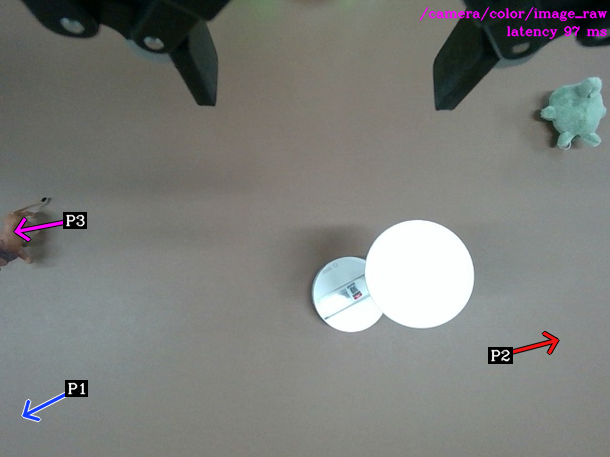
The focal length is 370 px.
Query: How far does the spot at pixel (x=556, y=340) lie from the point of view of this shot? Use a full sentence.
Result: The z-distance from the camera to the spot at pixel (x=556, y=340) is 61.6 centimetres.
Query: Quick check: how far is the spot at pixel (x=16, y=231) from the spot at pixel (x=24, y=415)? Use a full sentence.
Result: A string stretched from the spot at pixel (x=16, y=231) to the spot at pixel (x=24, y=415) would measure 28.7 centimetres.
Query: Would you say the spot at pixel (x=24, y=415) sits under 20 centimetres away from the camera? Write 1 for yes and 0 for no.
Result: 0
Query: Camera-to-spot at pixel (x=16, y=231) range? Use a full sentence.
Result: The z-distance from the camera to the spot at pixel (x=16, y=231) is 57.2 centimetres.
